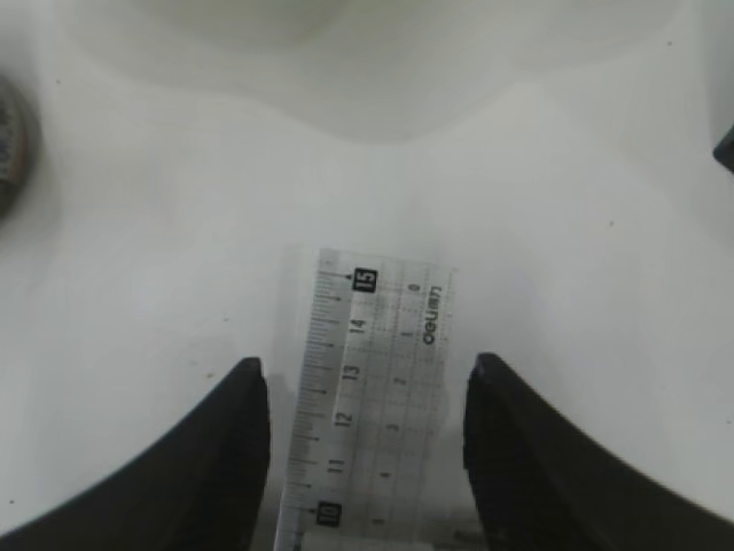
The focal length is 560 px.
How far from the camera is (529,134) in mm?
140

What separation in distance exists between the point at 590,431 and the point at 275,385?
0.242 feet

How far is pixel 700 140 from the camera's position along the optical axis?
5.48 inches

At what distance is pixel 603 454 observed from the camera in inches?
3.18

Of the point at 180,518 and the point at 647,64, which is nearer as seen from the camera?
the point at 180,518

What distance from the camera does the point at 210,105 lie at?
14.0 centimetres

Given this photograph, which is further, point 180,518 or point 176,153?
point 176,153

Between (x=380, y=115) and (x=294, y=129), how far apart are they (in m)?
0.022

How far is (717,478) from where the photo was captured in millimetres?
131

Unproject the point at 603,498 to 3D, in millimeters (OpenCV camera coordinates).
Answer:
(29, 30, 69)

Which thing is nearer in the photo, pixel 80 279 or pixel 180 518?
pixel 180 518

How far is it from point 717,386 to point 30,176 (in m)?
0.171

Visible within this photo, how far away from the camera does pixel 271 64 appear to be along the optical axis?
142 mm

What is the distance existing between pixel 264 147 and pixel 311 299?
1.55 inches

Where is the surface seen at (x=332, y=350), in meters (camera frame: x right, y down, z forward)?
(-0.009, 0.022, 0.130)

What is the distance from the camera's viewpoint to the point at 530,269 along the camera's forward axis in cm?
13.6

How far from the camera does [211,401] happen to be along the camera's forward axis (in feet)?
0.315

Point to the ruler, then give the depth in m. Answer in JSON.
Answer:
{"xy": [373, 392], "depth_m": 0.131}
